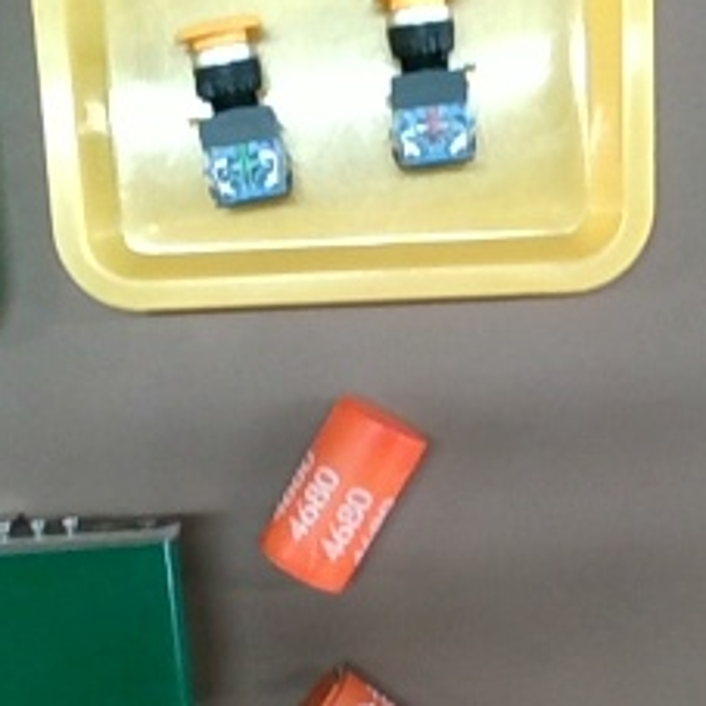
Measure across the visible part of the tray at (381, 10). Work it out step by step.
Real size ~ 26.5 cm
Opposite edges: (35, 10), (651, 10)
Apparent size = 651 - 35 = 616 px
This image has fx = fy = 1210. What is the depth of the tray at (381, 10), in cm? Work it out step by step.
Depth = focal length * real size / apparent size = 1210 * 26.5 / 616 = 52.1 cm
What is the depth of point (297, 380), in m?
0.57
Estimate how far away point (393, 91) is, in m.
0.52
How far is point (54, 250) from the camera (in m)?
0.56
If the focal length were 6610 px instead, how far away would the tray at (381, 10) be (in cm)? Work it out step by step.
Depth = focal length * real size / apparent size = 6610 * 26.5 / 616 = 284.4 cm
